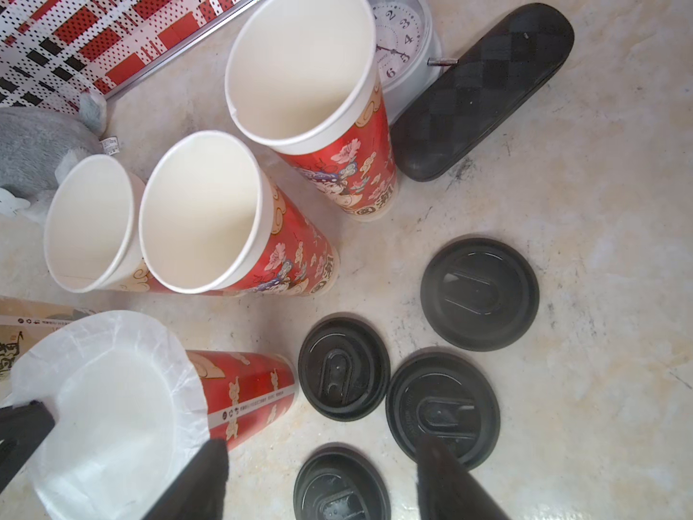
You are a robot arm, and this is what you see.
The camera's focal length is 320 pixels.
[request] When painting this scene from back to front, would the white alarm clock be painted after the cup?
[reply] No
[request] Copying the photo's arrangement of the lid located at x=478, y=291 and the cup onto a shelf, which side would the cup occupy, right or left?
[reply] Left
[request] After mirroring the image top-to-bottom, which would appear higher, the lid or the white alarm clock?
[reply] The lid
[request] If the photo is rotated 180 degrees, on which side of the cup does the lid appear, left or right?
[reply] Left
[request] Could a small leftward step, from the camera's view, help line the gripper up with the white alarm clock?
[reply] No
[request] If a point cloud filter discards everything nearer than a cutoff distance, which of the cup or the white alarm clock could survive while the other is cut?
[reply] The white alarm clock
